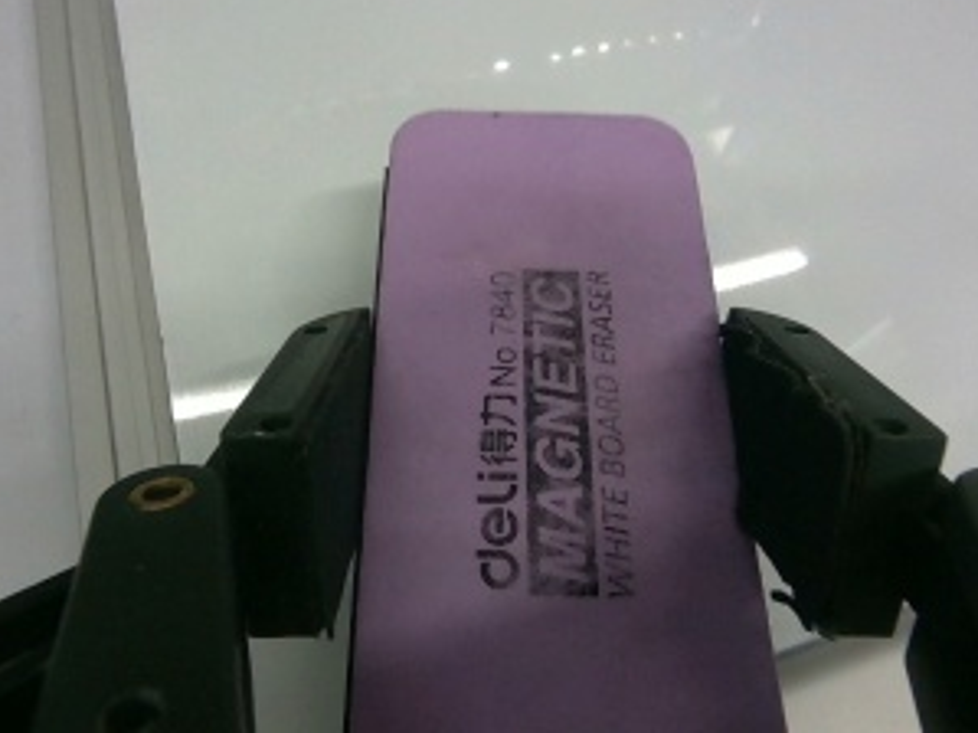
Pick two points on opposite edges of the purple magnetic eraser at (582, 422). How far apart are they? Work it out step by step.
Real size: about 4.4 cm
Opposite edges: (374, 422), (727, 422)
Size in pixels = 727 - 374 = 353 px
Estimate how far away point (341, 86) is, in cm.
16.6
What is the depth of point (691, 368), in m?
0.091
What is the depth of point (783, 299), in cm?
14.8
